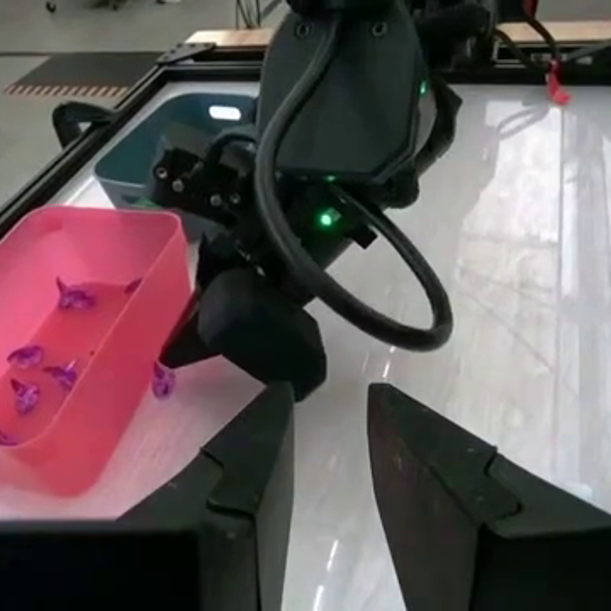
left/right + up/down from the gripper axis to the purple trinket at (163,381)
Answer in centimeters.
8.6cm left, 10.6cm down
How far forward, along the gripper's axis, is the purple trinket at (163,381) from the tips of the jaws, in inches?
8.6in
